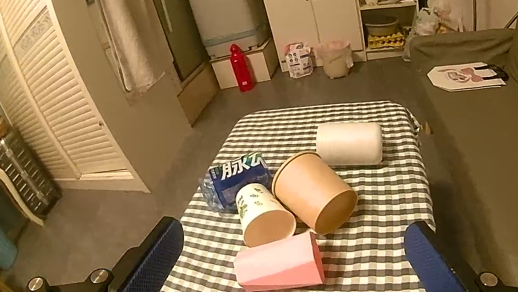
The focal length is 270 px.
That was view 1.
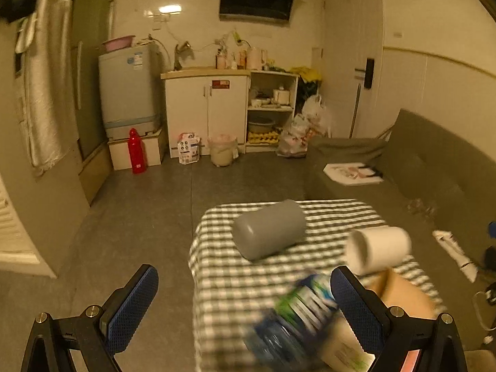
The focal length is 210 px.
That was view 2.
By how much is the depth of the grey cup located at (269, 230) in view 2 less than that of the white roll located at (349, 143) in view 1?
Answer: 11.3 cm
